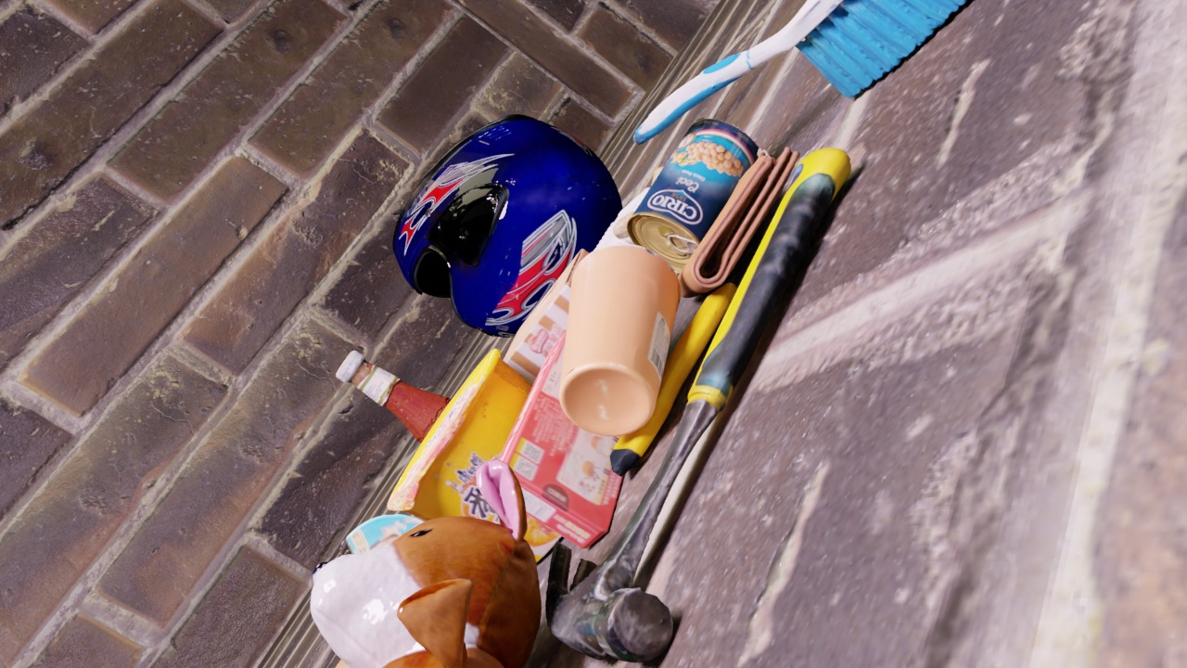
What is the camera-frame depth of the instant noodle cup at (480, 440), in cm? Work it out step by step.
Opposite edges: (493, 349), (439, 517)
Physical size parallel to the image plane ≈ 13.0 cm
Size in the image = √((493 − 439)² + (517 − 349)²) = 176 px
Focal length ≈ 850 px
Distance from the camera = focal length × physical size / size in the image = 850 × 13.0 / 176 = 62.8 cm
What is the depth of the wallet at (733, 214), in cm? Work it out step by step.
Opposite edges: (786, 147), (688, 296)
Physical size parallel to the image plane ≈ 12.6 cm
Size in the image = √((786 − 688)² + (296 − 147)²) = 178 px
Distance from the camera = focal length × physical size / size in the image = 850 × 12.6 / 178 = 60.2 cm
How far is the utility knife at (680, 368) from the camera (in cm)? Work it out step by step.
Opposite edges: (729, 283), (615, 474)
Physical size parallel to the image plane ≈ 14.5 cm
Size in the image = √((729 − 615)² + (474 − 283)²) = 222 px
Distance from the camera = focal length × physical size / size in the image = 850 × 14.5 / 222 = 55.5 cm
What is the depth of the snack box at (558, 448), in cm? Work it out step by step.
Opposite edges: (563, 337), (587, 547)
Physical size parallel to the image plane ≈ 14.2 cm
Size in the image = √((587 − 563)² + (547 − 337)²) = 211 px
Distance from the camera = focal length × physical size / size in the image = 850 × 14.2 / 211 = 57.2 cm
